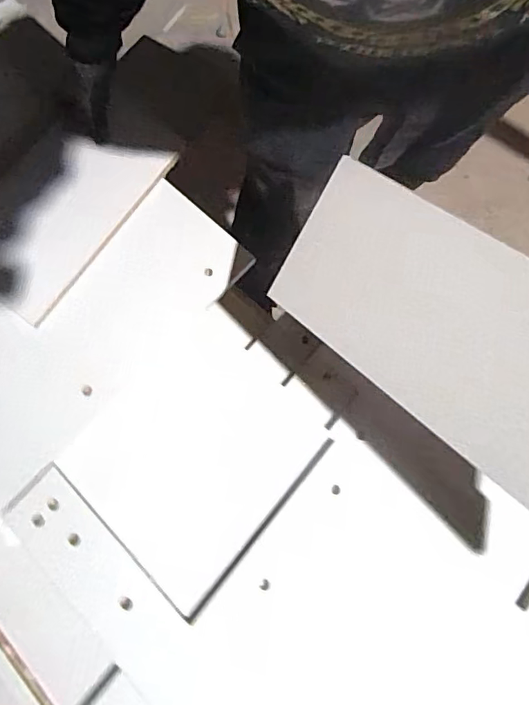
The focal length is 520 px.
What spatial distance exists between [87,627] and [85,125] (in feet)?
2.058

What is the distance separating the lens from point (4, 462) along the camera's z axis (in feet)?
2.073

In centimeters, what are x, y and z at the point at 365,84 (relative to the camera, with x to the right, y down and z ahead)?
(11.0, -28.9, 51.7)

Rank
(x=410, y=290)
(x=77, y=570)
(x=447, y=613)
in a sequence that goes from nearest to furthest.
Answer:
(x=410, y=290) < (x=77, y=570) < (x=447, y=613)

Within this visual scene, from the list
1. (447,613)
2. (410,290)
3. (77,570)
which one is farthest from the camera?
(447,613)

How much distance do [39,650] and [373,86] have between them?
0.712 metres

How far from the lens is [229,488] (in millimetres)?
680

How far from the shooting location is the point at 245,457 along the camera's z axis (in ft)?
2.288

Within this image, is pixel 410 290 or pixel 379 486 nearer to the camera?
pixel 410 290

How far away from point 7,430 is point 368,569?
1.487 ft

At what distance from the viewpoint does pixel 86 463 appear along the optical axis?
0.652 metres

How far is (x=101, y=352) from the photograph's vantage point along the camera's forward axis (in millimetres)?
684

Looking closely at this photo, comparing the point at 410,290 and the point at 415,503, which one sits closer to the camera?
the point at 410,290

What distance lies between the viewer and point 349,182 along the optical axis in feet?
1.657

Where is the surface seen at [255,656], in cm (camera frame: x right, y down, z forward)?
(-1.6, 30.6, 64.7)

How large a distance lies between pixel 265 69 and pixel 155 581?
0.566 meters

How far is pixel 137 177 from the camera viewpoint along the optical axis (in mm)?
714

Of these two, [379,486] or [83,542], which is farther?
[379,486]

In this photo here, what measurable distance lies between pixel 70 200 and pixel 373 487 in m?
0.549

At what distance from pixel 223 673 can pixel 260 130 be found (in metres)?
0.583

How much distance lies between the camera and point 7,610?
0.629m

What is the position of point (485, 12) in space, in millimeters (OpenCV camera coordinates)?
(131, -201, 282)

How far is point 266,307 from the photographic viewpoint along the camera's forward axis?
0.767 metres
